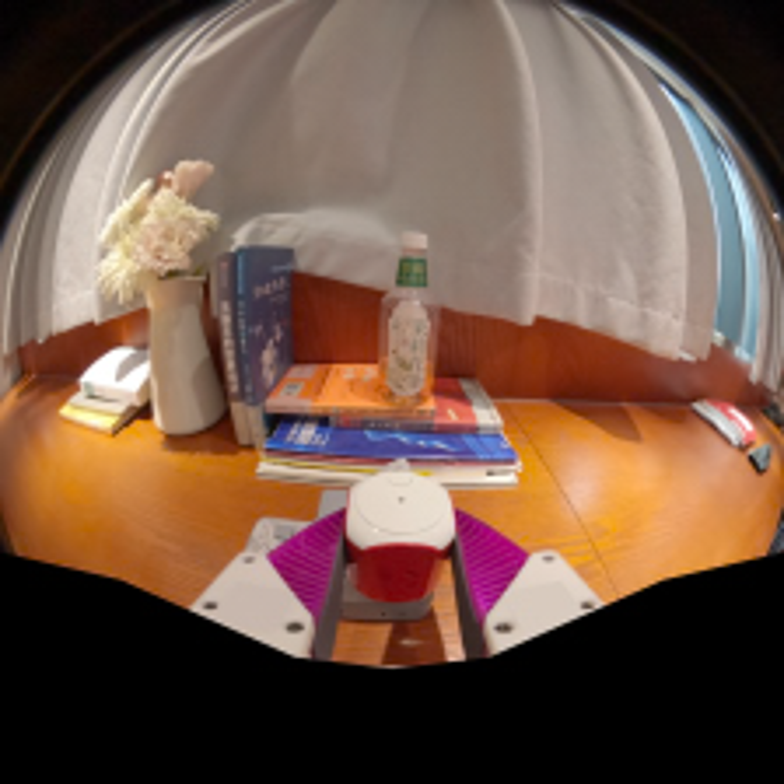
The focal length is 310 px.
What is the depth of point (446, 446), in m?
0.34
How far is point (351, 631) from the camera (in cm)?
16.5
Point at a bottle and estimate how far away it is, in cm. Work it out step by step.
Pixel: (411, 313)
Edges: (383, 316), (436, 320)
Apparent size = sqrt((436 - 383)**2 + (320 - 316)**2) = 53 px
Physical size ~ 5.7 cm
Depth = focal length * physical size / apparent size = 310 * 5.7 / 53 = 33.3 cm
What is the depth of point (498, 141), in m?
0.27
